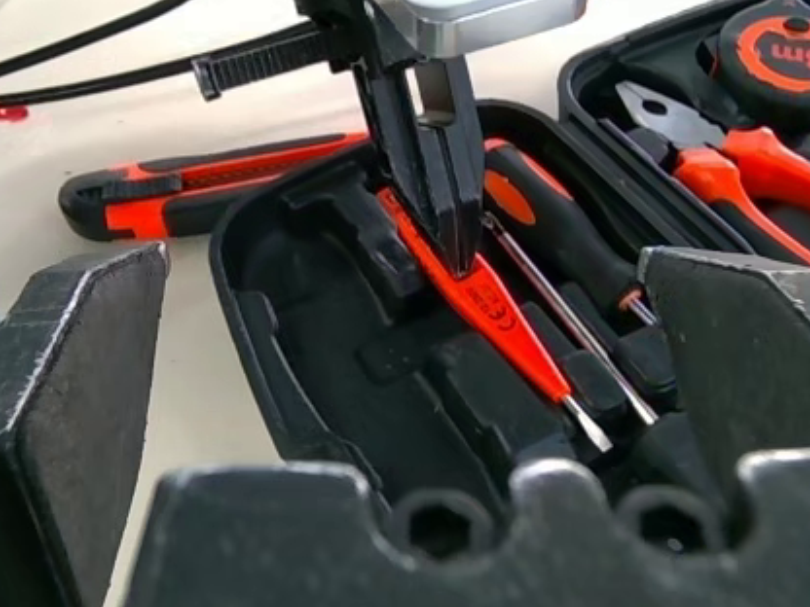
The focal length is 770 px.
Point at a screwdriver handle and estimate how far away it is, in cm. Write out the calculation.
Pixel: (544, 214)
Endpoints: (528, 250), (578, 206)
Span in pixels = sqrt((578 - 528)^2 + (250 - 206)^2) = 67 px
Real span: about 2.2 cm
Depth = focal length * real span / span in pixels = 770 * 2.2 / 67 = 25.3 cm
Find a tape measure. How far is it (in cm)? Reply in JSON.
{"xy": [799, 72], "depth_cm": 28.6}
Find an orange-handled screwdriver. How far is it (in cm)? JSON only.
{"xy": [478, 296], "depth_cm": 24.5}
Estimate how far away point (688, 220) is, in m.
0.251
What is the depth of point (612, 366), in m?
0.229
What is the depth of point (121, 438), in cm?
8.1
